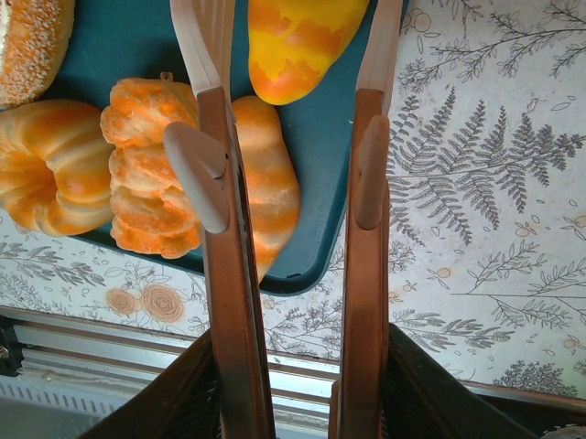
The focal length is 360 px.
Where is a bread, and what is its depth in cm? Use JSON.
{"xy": [56, 153], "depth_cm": 20.7}
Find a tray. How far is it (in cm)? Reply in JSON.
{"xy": [121, 38], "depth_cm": 21.8}
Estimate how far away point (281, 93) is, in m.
0.190
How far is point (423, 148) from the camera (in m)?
0.219
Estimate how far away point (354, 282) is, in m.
0.077
